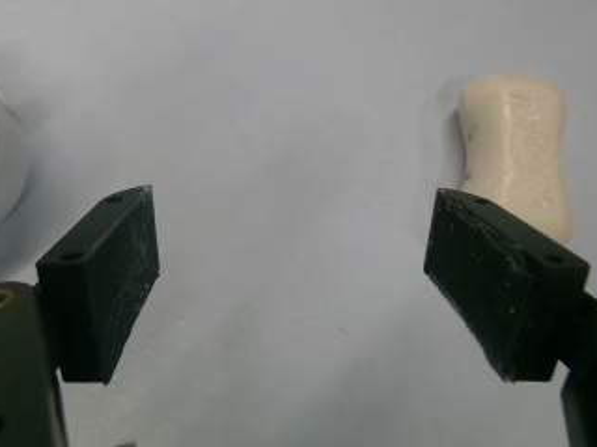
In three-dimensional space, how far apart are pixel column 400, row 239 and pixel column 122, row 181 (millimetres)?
143 mm

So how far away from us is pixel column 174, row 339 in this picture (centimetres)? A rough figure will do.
18 cm

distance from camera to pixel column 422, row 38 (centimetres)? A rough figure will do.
24 cm

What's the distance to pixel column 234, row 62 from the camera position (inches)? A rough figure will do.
9 in

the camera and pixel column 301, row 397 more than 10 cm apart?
yes

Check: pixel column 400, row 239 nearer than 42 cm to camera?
yes

